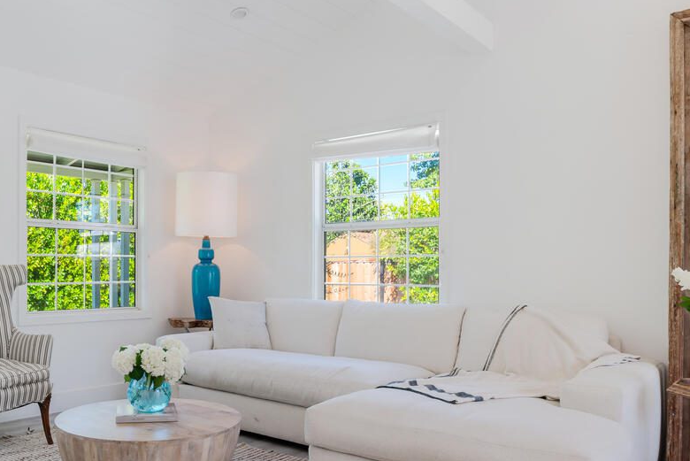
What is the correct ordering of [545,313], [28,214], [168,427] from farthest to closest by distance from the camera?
[28,214]
[545,313]
[168,427]

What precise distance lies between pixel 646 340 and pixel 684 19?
5.14 ft

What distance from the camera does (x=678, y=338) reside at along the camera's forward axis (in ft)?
10.9

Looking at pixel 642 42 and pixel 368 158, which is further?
pixel 368 158

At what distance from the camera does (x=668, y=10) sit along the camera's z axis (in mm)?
3676

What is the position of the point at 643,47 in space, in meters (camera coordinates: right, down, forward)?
(1.51, -0.93, 3.73)

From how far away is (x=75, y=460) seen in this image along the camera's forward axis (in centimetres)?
260

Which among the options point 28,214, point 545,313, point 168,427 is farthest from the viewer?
point 28,214

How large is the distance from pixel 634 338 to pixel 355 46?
2.64m

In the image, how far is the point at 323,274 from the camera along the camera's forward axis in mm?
4987

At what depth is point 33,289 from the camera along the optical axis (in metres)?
4.36

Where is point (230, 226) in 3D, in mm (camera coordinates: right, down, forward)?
(-921, -30, 5210)

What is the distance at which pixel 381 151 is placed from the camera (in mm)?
4657

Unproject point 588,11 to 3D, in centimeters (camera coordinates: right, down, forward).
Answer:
(130, -117, 391)

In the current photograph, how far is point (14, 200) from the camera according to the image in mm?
4227

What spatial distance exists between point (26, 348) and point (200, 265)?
1686mm

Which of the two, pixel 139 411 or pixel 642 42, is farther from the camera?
pixel 642 42

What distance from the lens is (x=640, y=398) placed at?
288 cm

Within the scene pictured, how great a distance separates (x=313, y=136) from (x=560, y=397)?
9.33ft

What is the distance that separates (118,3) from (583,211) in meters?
2.97

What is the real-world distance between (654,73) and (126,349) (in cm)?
298

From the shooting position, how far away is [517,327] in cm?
366

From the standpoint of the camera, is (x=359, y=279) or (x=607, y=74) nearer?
(x=607, y=74)
